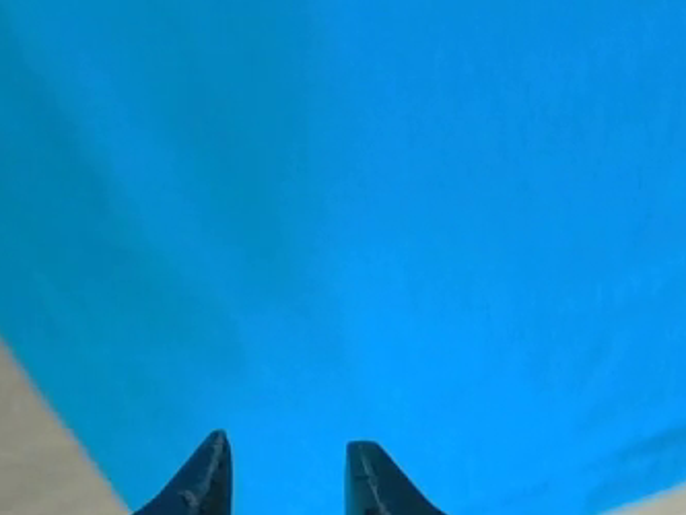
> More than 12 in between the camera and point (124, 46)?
No.
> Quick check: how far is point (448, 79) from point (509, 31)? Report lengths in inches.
Looks like 0.6 in.
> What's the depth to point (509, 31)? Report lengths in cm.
Estimated at 17.3 cm.
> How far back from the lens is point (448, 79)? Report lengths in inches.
I'd estimate 6.9 in.
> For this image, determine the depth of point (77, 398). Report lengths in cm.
19.5 cm, roughly.
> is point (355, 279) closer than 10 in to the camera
Yes.
